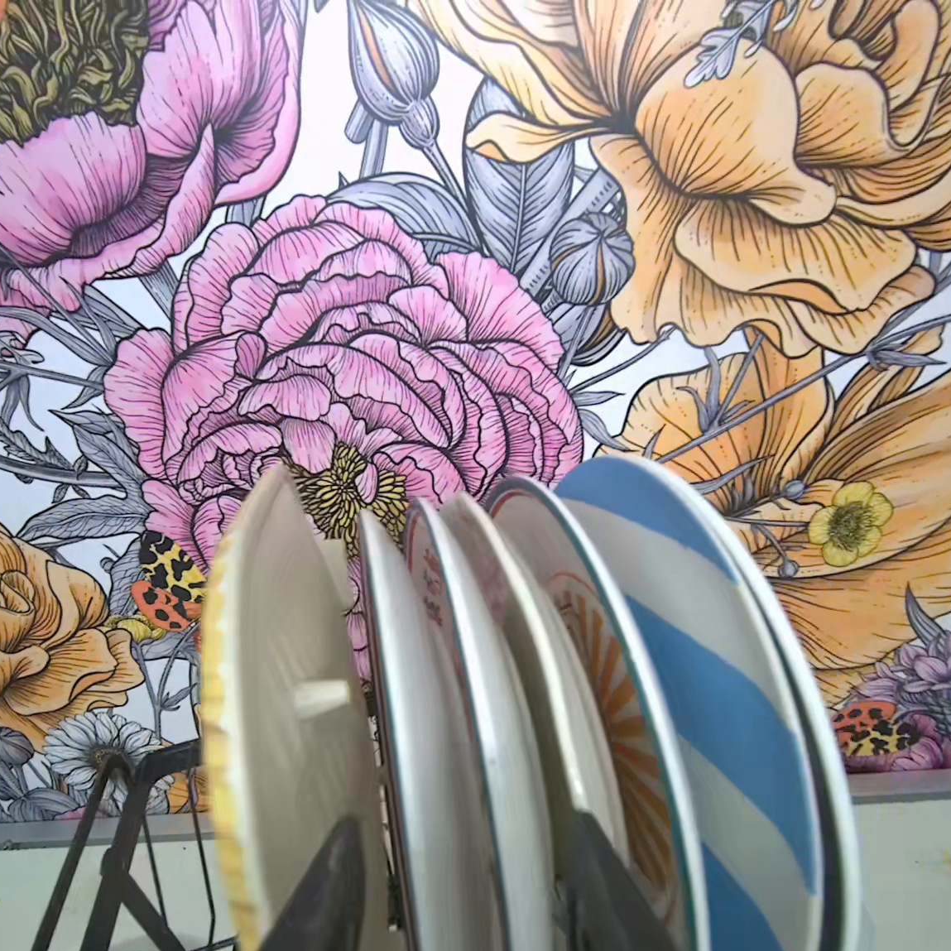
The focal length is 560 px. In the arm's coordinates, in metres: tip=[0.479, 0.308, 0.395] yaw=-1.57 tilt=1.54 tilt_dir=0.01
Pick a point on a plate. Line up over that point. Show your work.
Plate: pixel (674, 895)
Going straight down, the gripper lands at: (471, 932)
Offset right in the picture ≈ 0.047 m
Offset up in the picture ≈ 0.020 m
Picture right, in the arm's axes = (cos(yaw), sin(yaw)) = (cos(-1.57), sin(-1.57)) = (0.001, -1.000)
Picture up, in the arm's axes = (-sin(yaw), cos(yaw)) = (1.000, 0.001)
Move = offset right × picture right + offset up × picture up = 0.047 × (0.001, -1.000) + 0.020 × (1.000, 0.001) = (0.020, -0.047) m
Goal = tip + move = (0.479, 0.308) + (0.020, -0.047) = (0.499, 0.261) m
Distance to move = √(0.020² + (-0.047)²) = 0.051 m
Lined up to begin with (within 0.02 m)? 0.051 ≥ 0.02, so no
